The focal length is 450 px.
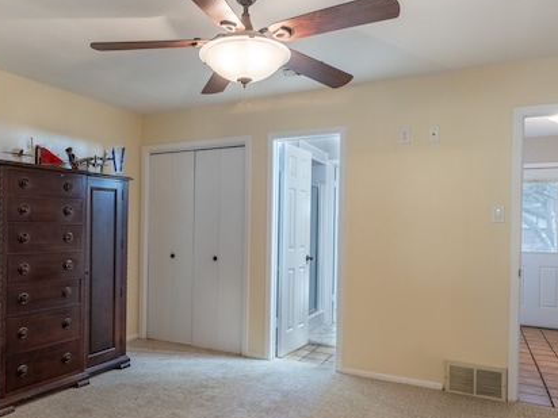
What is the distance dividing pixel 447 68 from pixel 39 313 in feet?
11.0

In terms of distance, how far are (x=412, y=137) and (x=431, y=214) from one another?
1.98ft

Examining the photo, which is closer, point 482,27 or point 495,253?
point 482,27

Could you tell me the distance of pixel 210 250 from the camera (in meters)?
4.33

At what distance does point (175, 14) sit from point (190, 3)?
0.57ft

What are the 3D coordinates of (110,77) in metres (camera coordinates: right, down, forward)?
(-1.34, -1.04, 3.52)

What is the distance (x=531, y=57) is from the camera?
3208 millimetres

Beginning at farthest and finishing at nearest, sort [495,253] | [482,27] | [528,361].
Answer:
[528,361] → [495,253] → [482,27]

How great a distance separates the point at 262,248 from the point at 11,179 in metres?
2.09

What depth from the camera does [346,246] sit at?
12.2ft

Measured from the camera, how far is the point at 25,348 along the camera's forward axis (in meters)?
2.85

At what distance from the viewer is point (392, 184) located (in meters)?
3.59

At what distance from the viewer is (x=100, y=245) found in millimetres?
3483

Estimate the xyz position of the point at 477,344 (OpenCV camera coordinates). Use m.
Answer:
(1.42, 0.98, 3.32)

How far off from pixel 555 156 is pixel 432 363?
3670mm

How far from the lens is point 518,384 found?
10.9 ft

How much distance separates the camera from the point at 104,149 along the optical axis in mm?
4254

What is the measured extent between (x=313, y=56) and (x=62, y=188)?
1968 millimetres

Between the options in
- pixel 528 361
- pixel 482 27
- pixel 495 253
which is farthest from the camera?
pixel 528 361

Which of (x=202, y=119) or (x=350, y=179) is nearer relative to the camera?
(x=350, y=179)

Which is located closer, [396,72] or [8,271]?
[8,271]

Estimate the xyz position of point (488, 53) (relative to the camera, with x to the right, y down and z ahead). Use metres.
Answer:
(1.36, -1.01, 3.12)

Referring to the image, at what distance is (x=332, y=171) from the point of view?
548 cm
